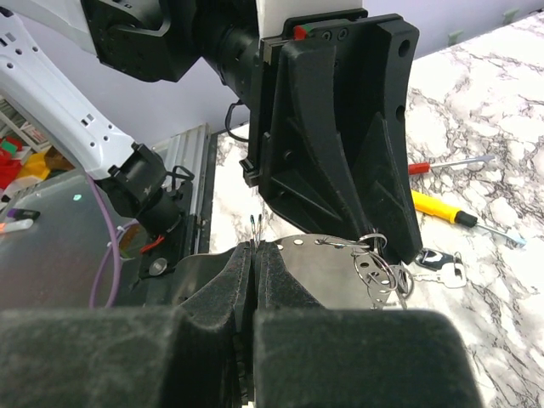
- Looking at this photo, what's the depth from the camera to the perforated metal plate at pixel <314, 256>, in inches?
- 6.6in
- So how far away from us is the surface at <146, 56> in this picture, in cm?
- 23.1cm
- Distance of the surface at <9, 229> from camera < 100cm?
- Yes
